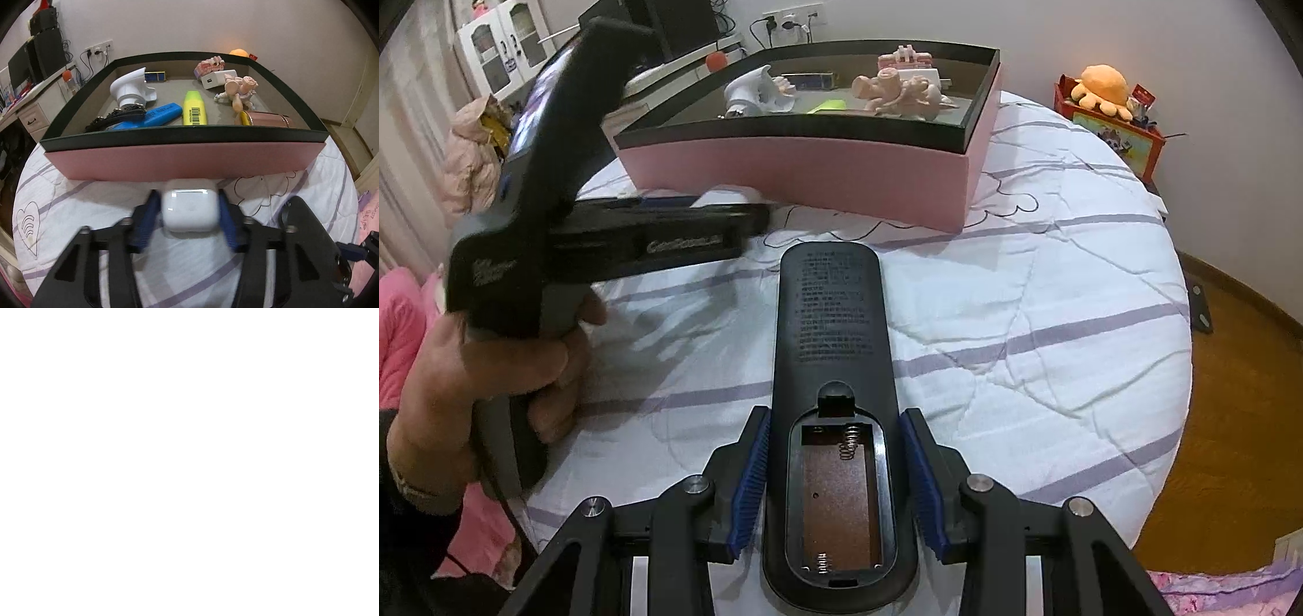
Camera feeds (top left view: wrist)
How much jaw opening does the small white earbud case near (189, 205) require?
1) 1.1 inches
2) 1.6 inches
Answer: 2)
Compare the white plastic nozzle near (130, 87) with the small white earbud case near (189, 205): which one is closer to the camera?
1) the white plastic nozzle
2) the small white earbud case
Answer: 2)
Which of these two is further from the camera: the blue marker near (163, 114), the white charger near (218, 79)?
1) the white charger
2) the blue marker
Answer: 1)
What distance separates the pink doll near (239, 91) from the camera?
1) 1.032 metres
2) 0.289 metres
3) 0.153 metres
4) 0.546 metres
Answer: 3)
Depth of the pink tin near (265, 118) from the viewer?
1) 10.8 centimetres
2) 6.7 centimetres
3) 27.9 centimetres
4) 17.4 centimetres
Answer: 1)
